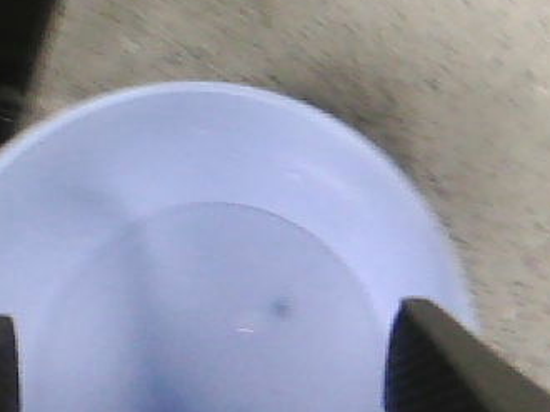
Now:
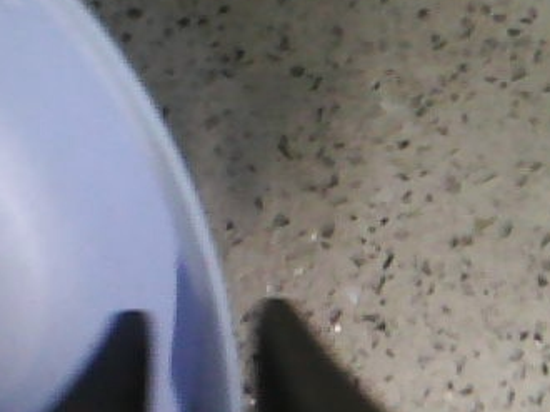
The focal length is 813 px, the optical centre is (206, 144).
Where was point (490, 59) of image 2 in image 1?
out of view
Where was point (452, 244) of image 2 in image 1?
out of view
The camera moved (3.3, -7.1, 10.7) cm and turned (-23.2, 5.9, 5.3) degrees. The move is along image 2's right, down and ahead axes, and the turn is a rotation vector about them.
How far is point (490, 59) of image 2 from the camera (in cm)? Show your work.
Match in image 1: out of view, so can't triangulate
Depth ≈ 15.3 cm
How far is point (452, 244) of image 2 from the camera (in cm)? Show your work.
Match in image 1: out of view, so can't triangulate
Depth ≈ 15.5 cm
